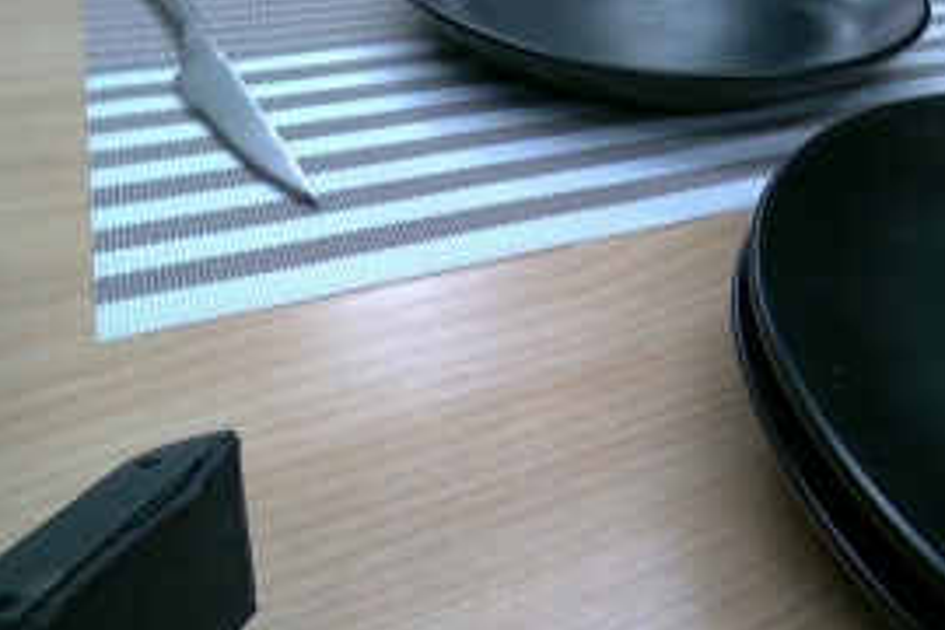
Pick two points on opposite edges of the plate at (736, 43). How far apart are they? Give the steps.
Physical size ≈ 14.0 cm
Edge pixels: (477, 52), (894, 52)
Apparent size = 894 - 477 = 417 px
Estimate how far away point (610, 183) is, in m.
0.239
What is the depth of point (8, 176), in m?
0.223
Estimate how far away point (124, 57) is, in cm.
28.0
